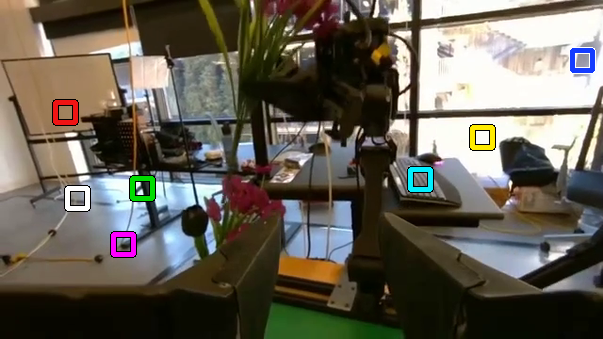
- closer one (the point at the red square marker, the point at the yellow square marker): The point at the yellow square marker.
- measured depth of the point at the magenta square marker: 276 centimeters.
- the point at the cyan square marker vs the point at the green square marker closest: The point at the cyan square marker.
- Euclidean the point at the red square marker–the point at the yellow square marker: 473 centimeters.
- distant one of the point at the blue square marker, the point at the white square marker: The point at the white square marker.
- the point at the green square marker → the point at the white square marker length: 179 centimeters.
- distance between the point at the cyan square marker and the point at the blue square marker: 277 centimeters.
